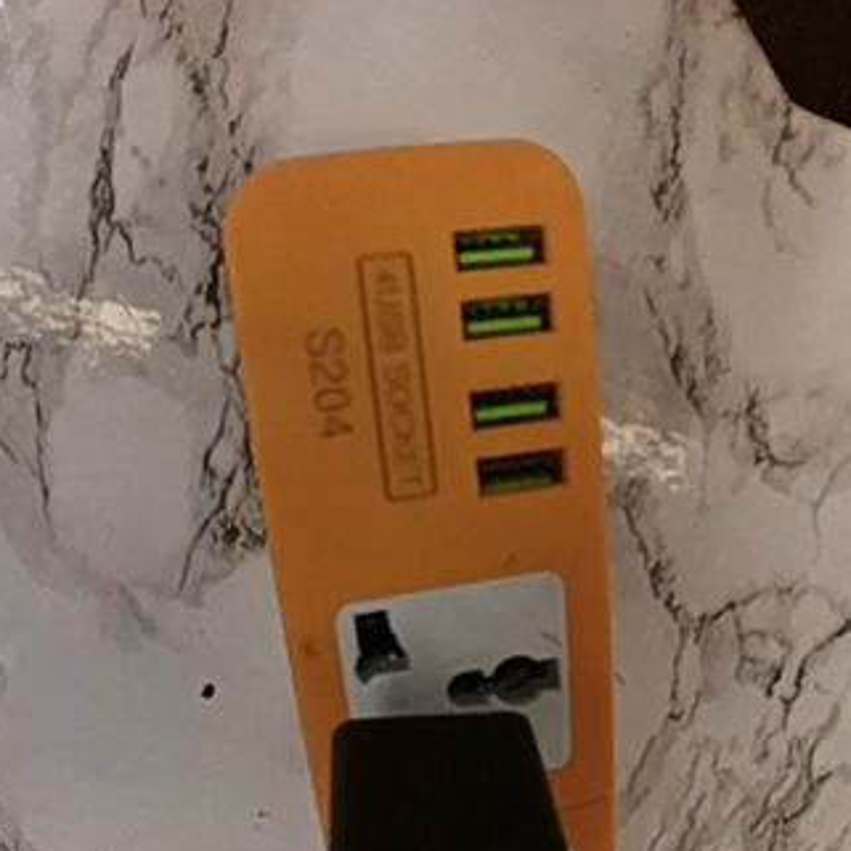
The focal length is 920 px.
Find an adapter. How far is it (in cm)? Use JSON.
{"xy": [412, 284], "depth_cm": 11.6}
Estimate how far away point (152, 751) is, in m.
0.161
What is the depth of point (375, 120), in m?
0.137
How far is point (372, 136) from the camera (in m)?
0.138
